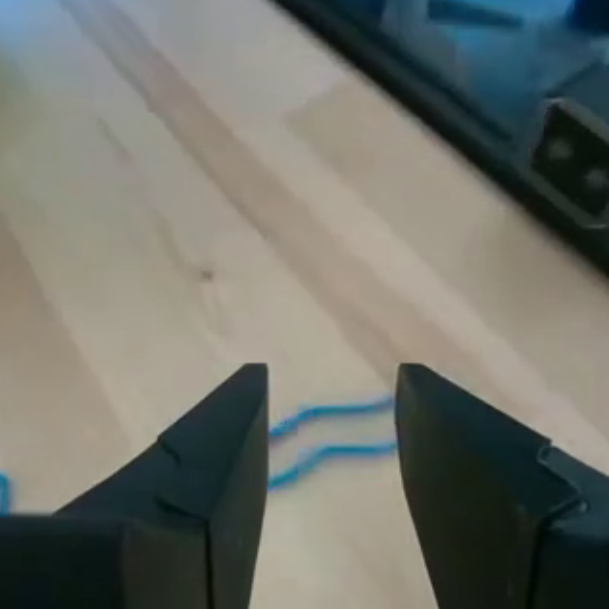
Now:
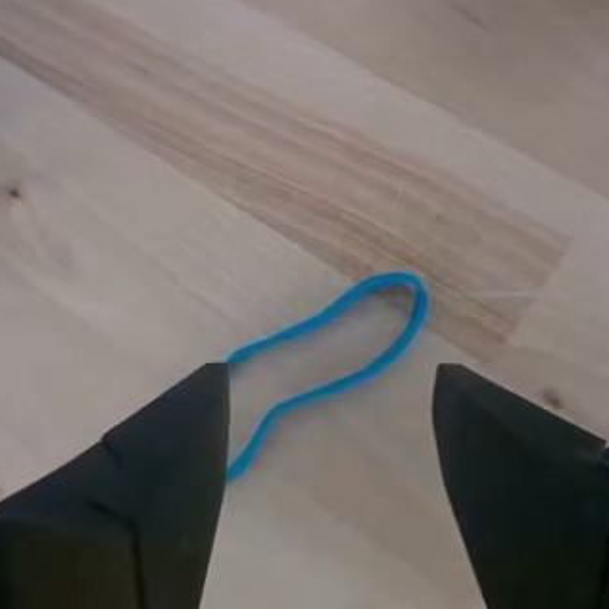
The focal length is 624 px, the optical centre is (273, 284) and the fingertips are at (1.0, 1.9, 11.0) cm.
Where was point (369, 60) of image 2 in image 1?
[440, 270]
